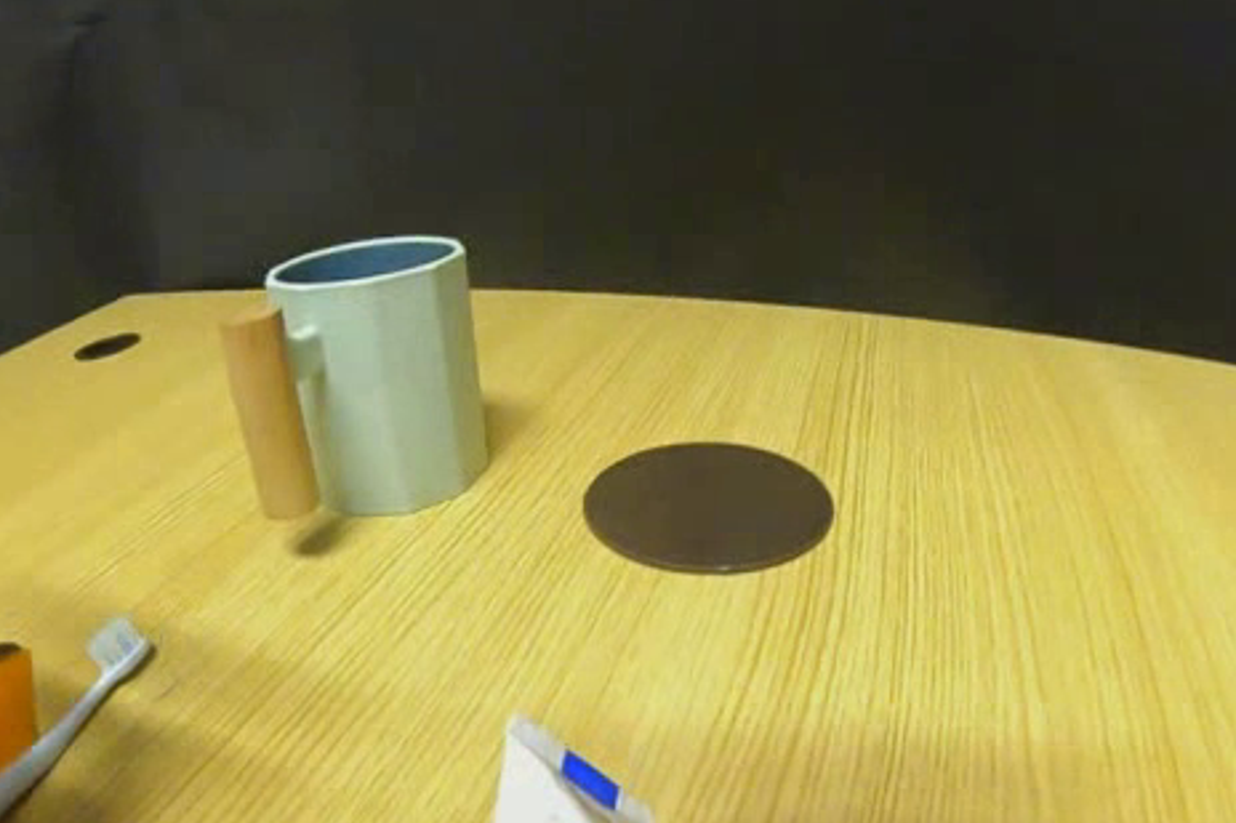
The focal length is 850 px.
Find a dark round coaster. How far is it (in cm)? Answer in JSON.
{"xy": [704, 507], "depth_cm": 30.7}
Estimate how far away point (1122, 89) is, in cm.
33.7
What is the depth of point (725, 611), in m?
0.257
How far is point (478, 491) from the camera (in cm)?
32.4
